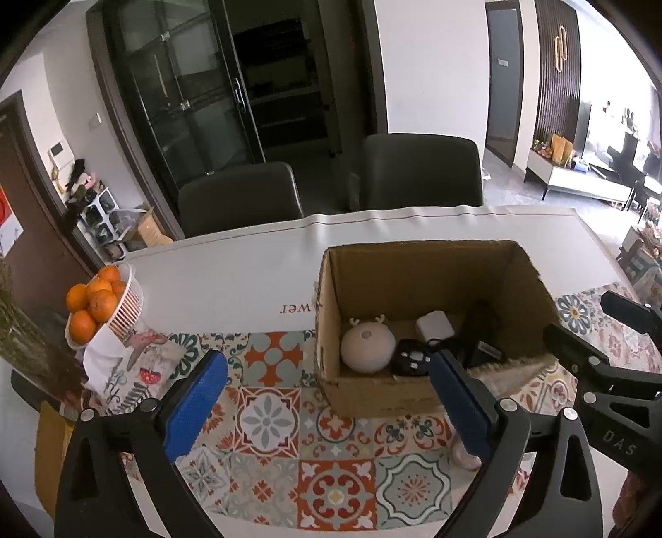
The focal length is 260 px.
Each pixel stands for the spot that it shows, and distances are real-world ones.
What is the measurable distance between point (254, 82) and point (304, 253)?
3014 mm

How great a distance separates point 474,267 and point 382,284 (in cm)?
12.1

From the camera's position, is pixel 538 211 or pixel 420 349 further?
pixel 538 211

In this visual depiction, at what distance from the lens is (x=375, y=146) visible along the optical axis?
641 millimetres

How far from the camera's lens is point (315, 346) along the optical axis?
20.0 centimetres

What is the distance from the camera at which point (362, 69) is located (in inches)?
40.25

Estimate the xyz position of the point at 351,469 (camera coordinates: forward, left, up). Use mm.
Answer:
(246, -28, -227)

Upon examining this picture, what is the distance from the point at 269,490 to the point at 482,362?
31.3 cm

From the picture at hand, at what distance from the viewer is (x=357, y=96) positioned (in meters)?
1.165

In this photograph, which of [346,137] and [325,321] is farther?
[346,137]

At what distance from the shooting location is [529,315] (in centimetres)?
22.0

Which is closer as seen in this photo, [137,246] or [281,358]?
[281,358]

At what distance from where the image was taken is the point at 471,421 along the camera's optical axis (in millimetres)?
67

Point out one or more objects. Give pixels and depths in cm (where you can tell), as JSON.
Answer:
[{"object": "open cardboard box", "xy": [327, 331]}, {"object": "white table", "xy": [248, 272], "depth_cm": 49.7}, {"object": "printed cloth bag", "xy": [123, 373], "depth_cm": 29.1}, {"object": "black round gadget", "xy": [411, 357], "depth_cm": 28.7}]

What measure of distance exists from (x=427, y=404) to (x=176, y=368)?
1.295 feet

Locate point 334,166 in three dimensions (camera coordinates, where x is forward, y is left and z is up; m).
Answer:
(1.554, -0.044, 0.753)

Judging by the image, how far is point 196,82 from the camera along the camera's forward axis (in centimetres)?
95.3

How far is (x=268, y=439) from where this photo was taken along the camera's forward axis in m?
0.283
